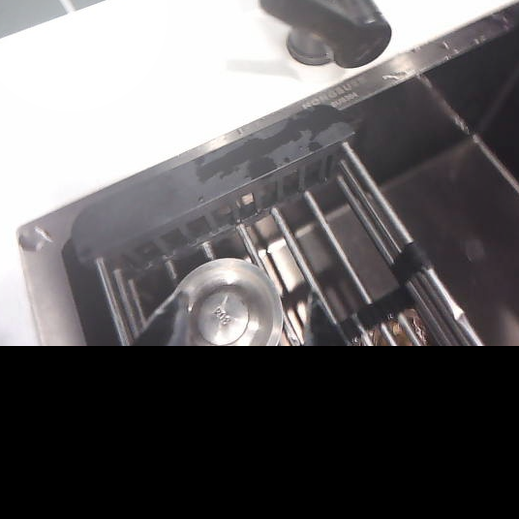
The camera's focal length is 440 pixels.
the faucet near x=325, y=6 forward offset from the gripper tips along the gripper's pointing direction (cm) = 18.4
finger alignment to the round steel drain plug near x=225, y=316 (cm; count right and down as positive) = -3.8, 19.1
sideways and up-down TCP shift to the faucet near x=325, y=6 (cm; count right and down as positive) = 2.7, -2.2
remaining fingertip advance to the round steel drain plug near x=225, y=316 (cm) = 14.9
